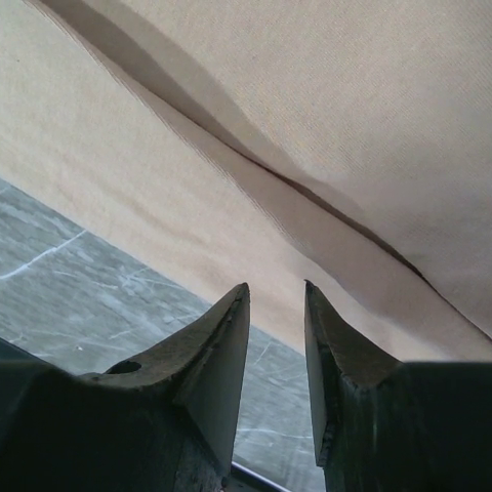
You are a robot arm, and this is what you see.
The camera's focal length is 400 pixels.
gripper advance to level with the tan cloth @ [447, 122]	26 millimeters
the tan cloth offset left or right of the gripper	Right by 53 millimeters
